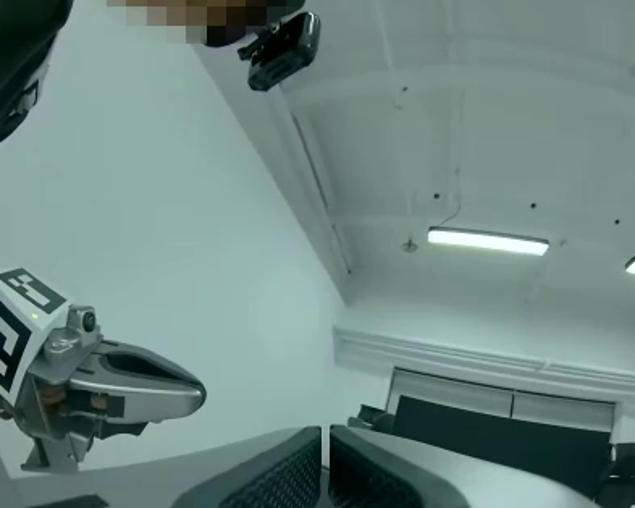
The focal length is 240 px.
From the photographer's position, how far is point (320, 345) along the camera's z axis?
106.87 inches

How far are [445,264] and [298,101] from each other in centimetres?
264.0

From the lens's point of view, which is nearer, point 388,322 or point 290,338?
point 290,338

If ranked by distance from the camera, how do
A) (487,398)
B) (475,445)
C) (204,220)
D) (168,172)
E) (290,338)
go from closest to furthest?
(475,445), (168,172), (204,220), (290,338), (487,398)

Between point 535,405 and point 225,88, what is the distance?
15.725ft

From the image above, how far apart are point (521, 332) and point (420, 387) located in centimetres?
153.9

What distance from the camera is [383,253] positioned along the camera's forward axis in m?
3.48

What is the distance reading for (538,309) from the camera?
8.227 feet

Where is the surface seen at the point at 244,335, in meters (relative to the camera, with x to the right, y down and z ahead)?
(-0.498, 0.538, 1.549)

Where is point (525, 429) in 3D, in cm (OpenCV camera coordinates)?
(50.2, 38.9, 36.7)

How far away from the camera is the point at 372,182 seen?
2.78 metres

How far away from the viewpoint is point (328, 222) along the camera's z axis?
126.09 inches

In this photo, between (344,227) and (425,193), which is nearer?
(425,193)

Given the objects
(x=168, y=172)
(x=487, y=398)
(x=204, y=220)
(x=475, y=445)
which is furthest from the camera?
(x=487, y=398)

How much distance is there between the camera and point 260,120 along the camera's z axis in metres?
2.09

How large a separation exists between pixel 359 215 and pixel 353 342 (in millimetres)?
1751

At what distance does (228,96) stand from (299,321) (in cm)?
201.1

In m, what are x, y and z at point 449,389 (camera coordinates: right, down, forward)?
(1.807, 1.757, 2.686)

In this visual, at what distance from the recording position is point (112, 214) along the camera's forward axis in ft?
2.81

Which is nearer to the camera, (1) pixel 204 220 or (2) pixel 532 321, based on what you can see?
(1) pixel 204 220

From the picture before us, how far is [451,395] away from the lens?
262.7 cm

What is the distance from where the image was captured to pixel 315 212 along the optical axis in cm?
298.6

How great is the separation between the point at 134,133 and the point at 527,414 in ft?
14.86
